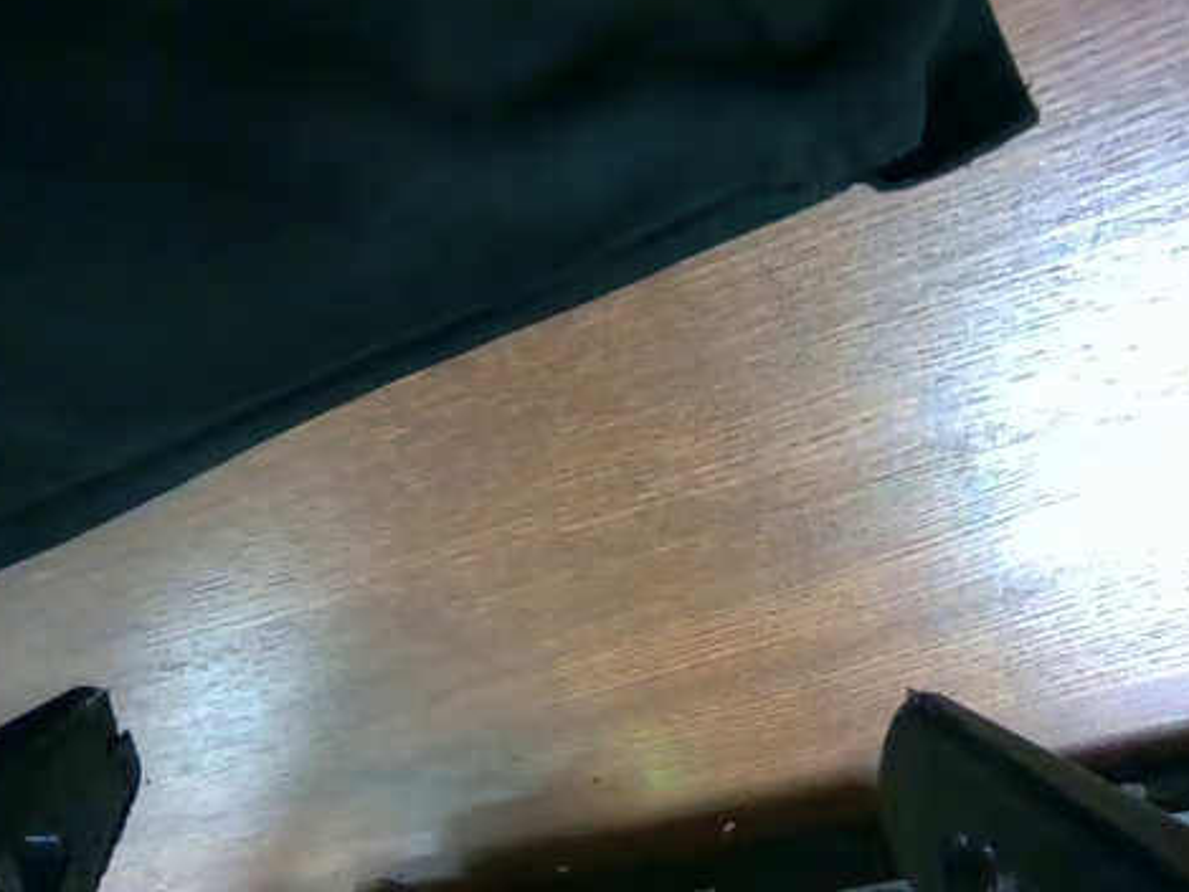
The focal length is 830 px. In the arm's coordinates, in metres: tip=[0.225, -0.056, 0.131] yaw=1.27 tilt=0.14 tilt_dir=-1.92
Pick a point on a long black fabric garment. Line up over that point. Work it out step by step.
Long black fabric garment: pixel (120, 211)
Where the gripper would land: (579, 349)
Offset right in the image ≈ -0.128 m
Offset up in the image ≈ 0.034 m
Image right, in the arm's axes = (cos(yaw), sin(yaw)) = (cos(1.27), sin(1.27)) = (0.296, 0.955)
Image up, in the arm's axes = (-sin(yaw), cos(yaw)) = (-0.955, 0.296)
Move = offset right * image right + offset up * image up = -0.128 * (0.296, 0.955) + 0.034 * (-0.955, 0.296) = (-0.070, -0.112) m
Goal = tip + move = (0.225, -0.056) + (-0.070, -0.112) = (0.155, -0.168) m
Length of the move = sqrt((-0.070)^2 + (-0.112)^2) = 0.132 m
Already lined up (within 0.02 m)? 0.132 >= 0.02, so no
